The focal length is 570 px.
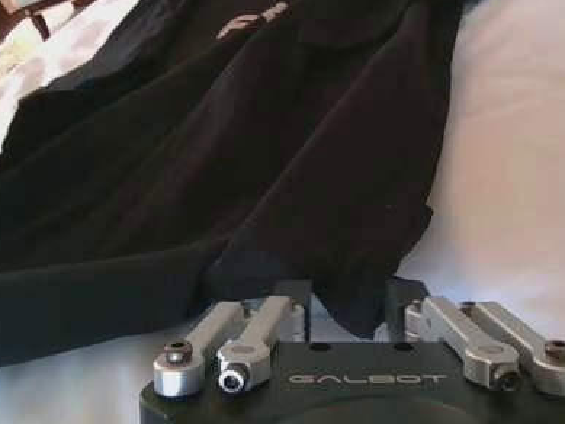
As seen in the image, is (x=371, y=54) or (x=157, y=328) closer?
(x=157, y=328)

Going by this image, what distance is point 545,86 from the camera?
0.287 metres

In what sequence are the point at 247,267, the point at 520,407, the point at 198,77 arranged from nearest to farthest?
1. the point at 520,407
2. the point at 247,267
3. the point at 198,77

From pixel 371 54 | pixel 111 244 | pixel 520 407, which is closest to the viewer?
pixel 520 407

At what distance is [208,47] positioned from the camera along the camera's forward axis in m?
0.550

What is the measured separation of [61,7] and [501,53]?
14.891 feet

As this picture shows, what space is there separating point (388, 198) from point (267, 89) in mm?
166

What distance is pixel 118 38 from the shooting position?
65.6cm

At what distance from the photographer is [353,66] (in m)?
0.396

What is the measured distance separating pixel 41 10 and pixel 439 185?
13.078 ft

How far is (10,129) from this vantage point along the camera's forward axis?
0.452 metres

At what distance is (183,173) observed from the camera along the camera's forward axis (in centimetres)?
36.4

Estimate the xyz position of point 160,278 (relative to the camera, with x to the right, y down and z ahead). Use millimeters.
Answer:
(-56, 30, 269)

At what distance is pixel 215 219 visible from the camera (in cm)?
33.5

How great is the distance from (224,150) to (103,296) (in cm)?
12.7

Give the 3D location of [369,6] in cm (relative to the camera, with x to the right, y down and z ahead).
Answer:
(6.9, -16.3, 43.5)

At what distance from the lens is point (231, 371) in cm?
12.2

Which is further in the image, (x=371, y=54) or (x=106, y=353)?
(x=371, y=54)

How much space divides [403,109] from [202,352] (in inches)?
7.94

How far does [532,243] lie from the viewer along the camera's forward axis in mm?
227

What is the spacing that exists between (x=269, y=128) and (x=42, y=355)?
7.33 inches

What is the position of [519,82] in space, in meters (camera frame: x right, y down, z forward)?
(0.130, -0.071, 0.300)
